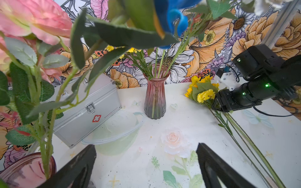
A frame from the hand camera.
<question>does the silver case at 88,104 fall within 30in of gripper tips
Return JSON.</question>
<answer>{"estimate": true}</answer>
